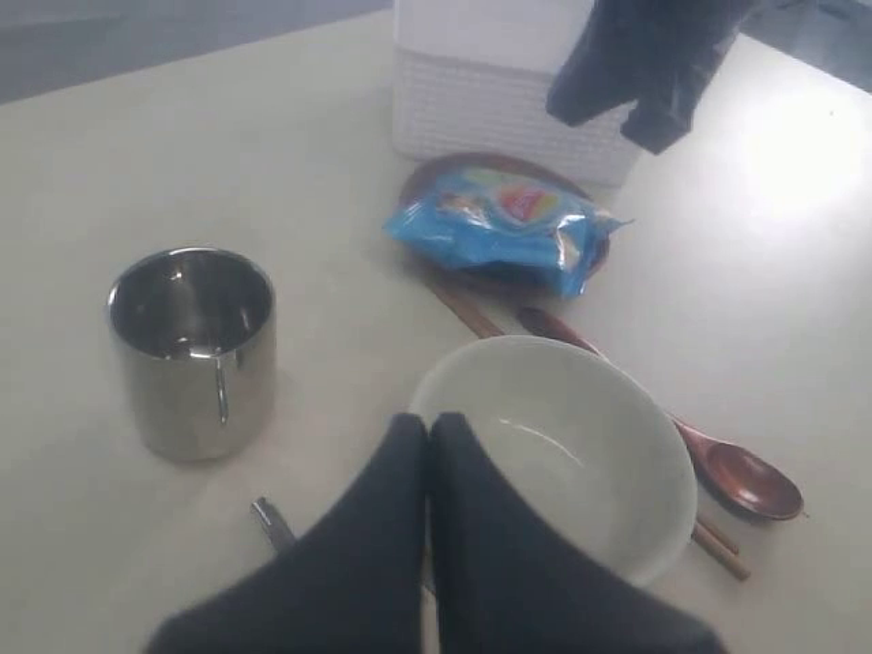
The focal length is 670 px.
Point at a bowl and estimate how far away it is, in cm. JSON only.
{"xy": [570, 429], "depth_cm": 36.6}
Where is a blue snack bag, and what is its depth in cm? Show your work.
Pixel: (510, 225)
Endpoints: (413, 204), (598, 249)
Span in the image = √((598 - 413)² + (249 - 204)²) = 190 px
Physical span ≈ 12.7 cm
Distance = focal length × physical span / span in the image = 670 × 12.7 / 190 = 44.8 cm
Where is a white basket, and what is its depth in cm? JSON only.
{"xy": [461, 101], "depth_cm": 53.0}
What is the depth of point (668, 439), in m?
0.34
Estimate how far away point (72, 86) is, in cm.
58.5
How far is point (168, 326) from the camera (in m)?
0.35
